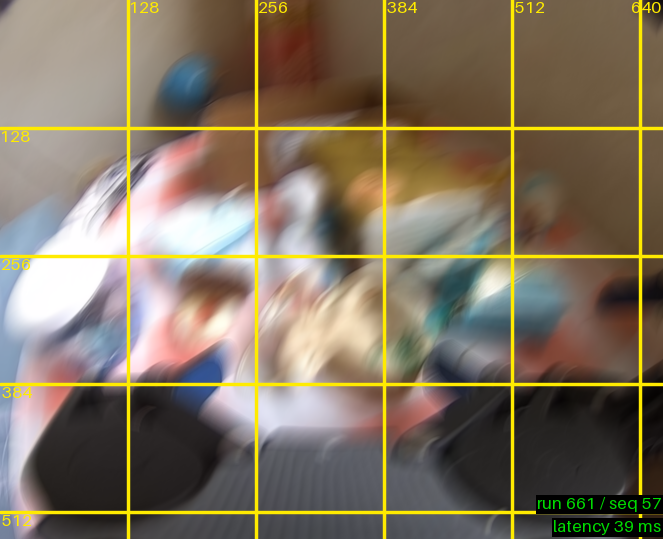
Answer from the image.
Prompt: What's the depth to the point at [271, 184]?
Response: 29.2 cm

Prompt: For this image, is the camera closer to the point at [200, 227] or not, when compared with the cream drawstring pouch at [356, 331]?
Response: no

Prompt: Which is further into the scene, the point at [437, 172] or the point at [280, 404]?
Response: the point at [437, 172]

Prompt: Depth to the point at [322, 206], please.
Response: 21.9 cm

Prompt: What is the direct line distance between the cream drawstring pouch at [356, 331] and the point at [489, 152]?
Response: 35.6 cm

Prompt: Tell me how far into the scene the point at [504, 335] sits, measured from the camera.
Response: 17.1 cm

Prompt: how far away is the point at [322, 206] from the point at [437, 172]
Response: 8.7 cm

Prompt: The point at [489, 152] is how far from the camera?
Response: 35.6 cm

